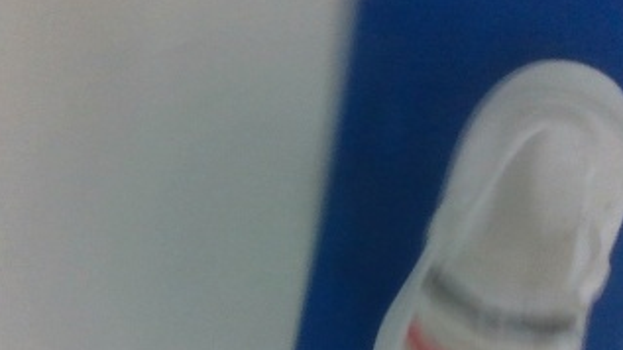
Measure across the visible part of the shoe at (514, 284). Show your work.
Real size ~ 4.9 cm
Edge pixels: (420, 255), (589, 307)
Apparent size = sqrt((589 - 420)**2 + (307 - 255)**2) = 177 px
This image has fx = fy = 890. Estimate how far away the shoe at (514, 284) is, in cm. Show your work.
Depth = focal length * real size / apparent size = 890 * 4.9 / 177 = 24.6 cm
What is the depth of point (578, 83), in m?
0.245
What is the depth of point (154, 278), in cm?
29.8
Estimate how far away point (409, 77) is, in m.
0.260
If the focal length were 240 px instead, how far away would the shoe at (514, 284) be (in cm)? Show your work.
Depth = focal length * real size / apparent size = 240 * 4.9 / 177 = 6.6 cm
